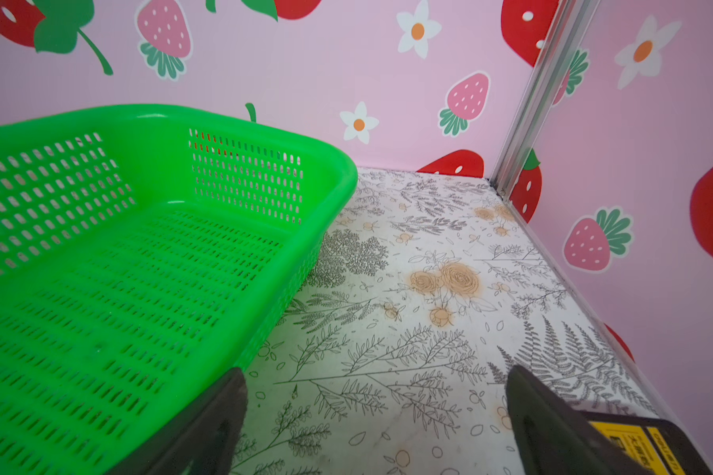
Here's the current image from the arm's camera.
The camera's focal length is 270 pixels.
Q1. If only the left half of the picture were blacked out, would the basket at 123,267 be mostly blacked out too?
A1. Yes

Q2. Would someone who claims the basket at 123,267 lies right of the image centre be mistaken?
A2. Yes

